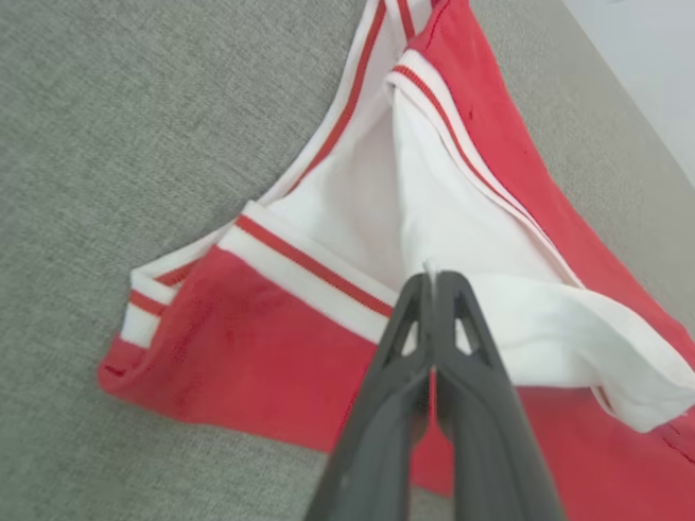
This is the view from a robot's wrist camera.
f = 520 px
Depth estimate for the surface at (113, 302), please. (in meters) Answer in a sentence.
The surface at (113, 302) sits 0.140 meters from the camera.

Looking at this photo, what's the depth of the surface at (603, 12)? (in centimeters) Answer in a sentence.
The surface at (603, 12) sits 55.6 centimeters from the camera.

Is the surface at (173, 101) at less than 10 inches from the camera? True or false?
true

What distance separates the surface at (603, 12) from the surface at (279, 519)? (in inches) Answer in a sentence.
distance from the surface at (603, 12) to the surface at (279, 519) is roughly 24.8 inches

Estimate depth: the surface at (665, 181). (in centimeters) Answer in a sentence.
Seen from the camera, the surface at (665, 181) lies at a depth of 41.5 centimeters.

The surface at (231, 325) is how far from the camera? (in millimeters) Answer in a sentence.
The surface at (231, 325) appears at a camera distance of 152 millimeters.

